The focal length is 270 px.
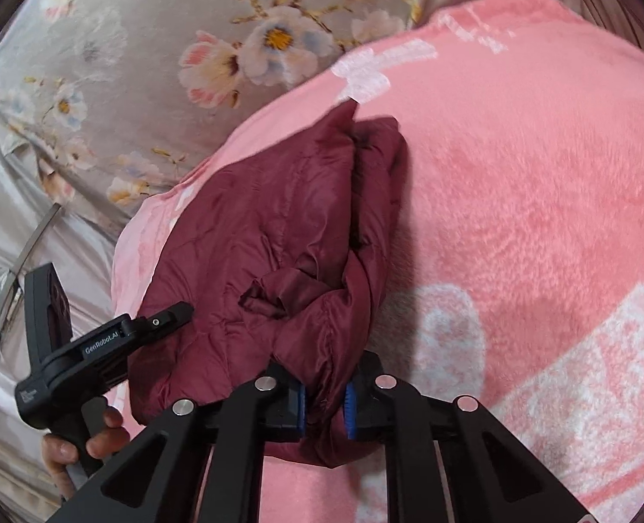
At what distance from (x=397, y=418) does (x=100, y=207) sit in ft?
3.545

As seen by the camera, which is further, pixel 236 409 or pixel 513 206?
pixel 513 206

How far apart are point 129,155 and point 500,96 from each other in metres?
0.907

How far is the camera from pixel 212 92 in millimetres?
523

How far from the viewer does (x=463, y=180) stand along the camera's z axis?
0.174 meters

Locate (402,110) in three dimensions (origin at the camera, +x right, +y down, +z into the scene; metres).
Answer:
(0.097, -0.183, 0.276)

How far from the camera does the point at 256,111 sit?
0.616m

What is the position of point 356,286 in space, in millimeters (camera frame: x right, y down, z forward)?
(14, 10, 106)

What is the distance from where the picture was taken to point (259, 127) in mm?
537

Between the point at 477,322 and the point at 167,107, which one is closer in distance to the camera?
the point at 477,322

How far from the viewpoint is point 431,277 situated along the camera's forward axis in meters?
0.154

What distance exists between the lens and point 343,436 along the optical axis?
0.283 ft

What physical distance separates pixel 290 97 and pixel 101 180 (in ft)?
2.340

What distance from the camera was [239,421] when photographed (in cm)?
6.0

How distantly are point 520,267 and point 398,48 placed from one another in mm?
524

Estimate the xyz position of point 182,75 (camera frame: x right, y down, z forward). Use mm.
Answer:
(-329, -442, 454)

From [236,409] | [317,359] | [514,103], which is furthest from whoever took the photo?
[514,103]

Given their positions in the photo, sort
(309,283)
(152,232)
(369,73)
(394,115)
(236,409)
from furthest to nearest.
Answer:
(152,232) > (369,73) > (394,115) > (309,283) > (236,409)

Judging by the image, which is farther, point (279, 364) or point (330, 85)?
point (330, 85)

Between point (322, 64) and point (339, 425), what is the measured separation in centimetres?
68.9

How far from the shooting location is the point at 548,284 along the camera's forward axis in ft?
0.340

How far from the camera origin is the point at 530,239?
12.1 centimetres

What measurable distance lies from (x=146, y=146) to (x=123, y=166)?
13.1cm
